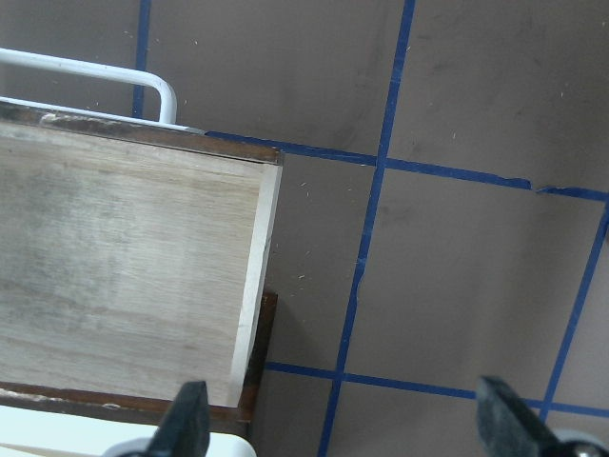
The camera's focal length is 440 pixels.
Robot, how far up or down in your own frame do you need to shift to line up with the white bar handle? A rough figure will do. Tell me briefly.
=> I'd say 16 cm up.
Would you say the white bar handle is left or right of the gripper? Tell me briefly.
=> Easy: left.
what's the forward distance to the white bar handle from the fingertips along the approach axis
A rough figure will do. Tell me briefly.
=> Roughly 14 cm ahead of the tips.
